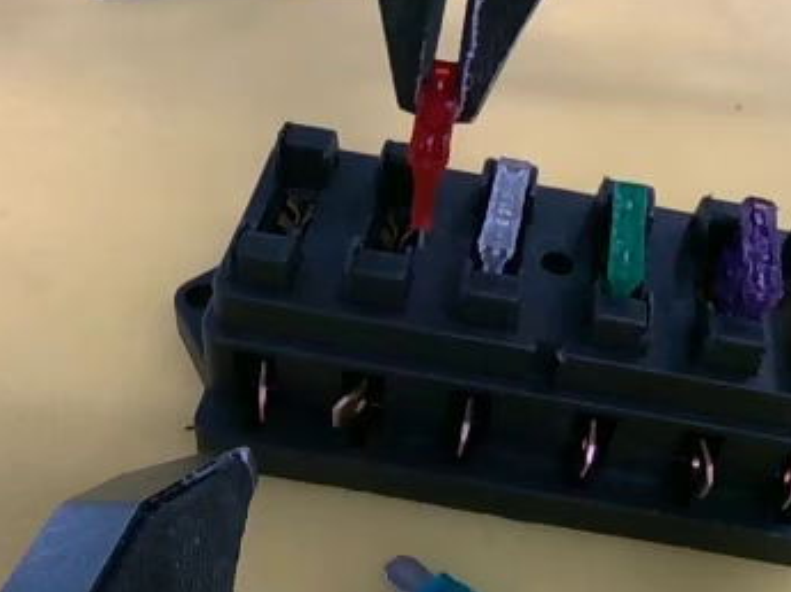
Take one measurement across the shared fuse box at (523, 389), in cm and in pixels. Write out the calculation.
True size ≈ 5.2 cm
Edges: (503, 514), (558, 188)
Size in the image = sqrt((558 - 503)^2 + (514 - 188)^2) = 331 px
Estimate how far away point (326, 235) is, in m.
0.130
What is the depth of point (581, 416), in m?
0.125
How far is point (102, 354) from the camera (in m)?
0.149
